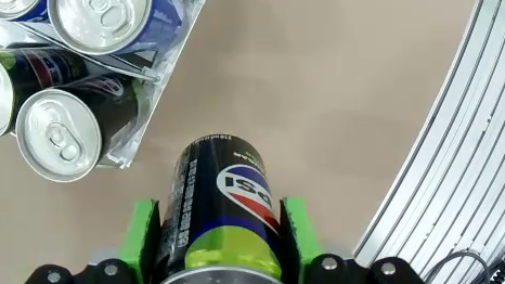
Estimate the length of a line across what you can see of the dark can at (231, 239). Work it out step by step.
Real size ≈ 4.1 cm
Edge pixels: (160, 239), (279, 239)
Apparent size = 279 − 160 = 119 px
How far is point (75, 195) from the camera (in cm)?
33.8
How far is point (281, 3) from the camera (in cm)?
30.7
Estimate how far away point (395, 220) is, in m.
0.47
